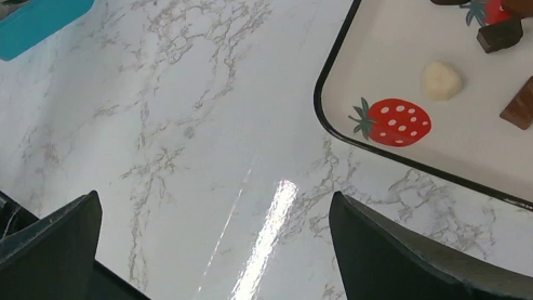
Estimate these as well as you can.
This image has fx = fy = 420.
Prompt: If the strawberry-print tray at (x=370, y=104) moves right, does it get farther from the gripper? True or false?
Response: True.

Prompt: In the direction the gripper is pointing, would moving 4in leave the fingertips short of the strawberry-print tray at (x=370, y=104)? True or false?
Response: True.

